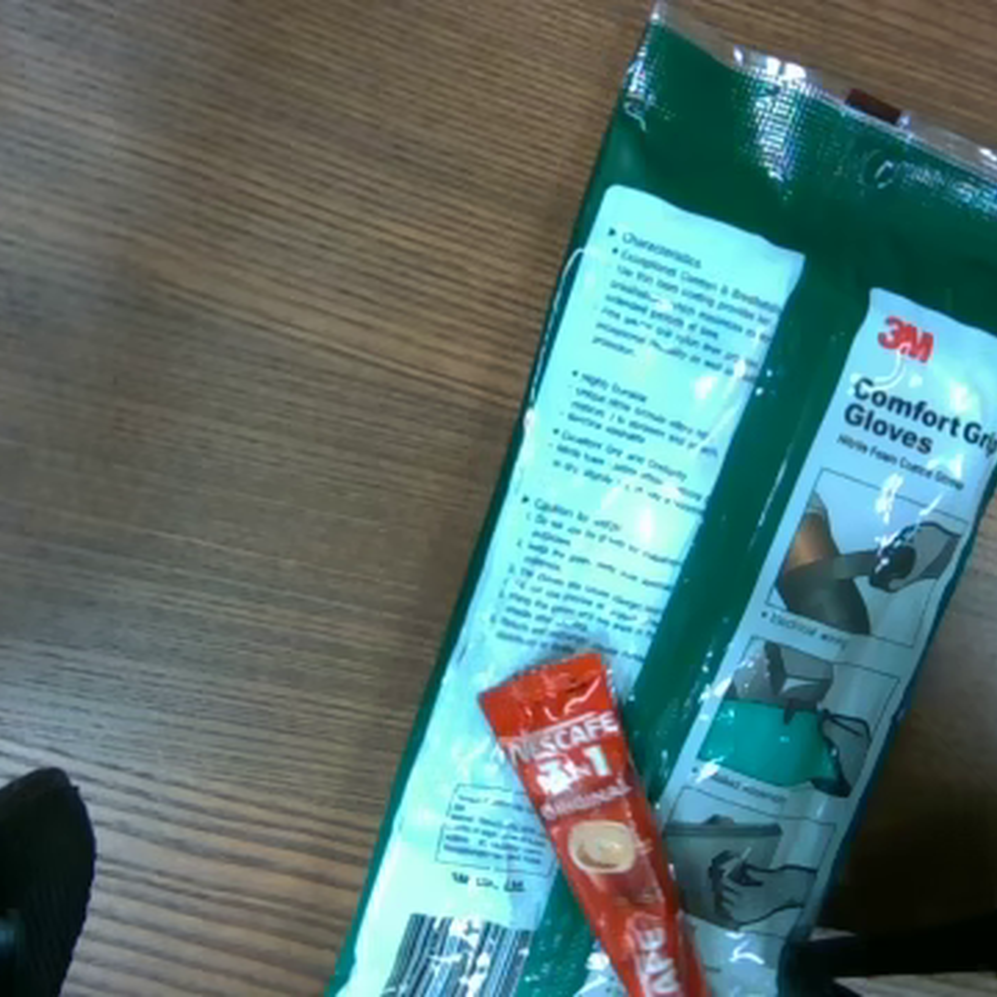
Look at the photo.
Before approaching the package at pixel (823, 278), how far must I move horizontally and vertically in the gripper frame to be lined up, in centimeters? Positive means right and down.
[6.7, -2.4]
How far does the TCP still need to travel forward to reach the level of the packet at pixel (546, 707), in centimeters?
11.5
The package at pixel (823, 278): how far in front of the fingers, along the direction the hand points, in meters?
0.155
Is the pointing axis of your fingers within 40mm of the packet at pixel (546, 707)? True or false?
False
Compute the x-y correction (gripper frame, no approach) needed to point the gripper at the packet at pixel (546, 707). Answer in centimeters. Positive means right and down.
[-0.2, 7.8]
